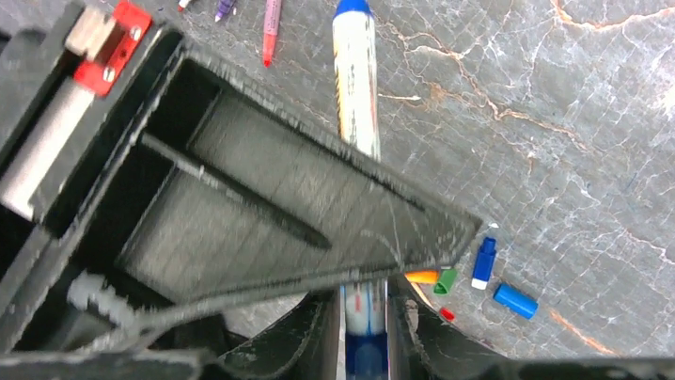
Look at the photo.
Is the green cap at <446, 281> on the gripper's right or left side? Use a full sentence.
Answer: From the hand's current position, the green cap at <446, 281> is to the right.
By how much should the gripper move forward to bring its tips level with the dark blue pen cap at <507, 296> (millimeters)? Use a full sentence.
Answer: For the fingertips to be even with the dark blue pen cap at <507, 296>, the arm must advance 74 mm.
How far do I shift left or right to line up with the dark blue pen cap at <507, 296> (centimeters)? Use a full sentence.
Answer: The left/right displacement of the dark blue pen cap at <507, 296> relative to the tool tip is 10.8 cm right.
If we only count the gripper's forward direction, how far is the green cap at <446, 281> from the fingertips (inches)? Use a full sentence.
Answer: In the gripper's forward direction, the gap from the tips to the green cap at <446, 281> measures 3.4 in.
